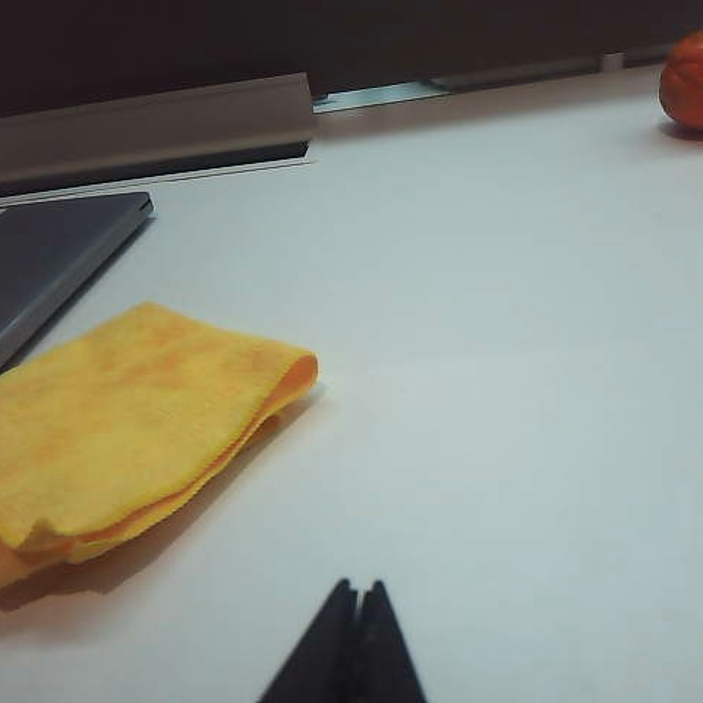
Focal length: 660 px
The yellow rag near [109, 425] is at a depth of 31.4 cm.
The left/right gap between the gripper fingers and the yellow rag near [109, 425] measures 14.3 cm left.
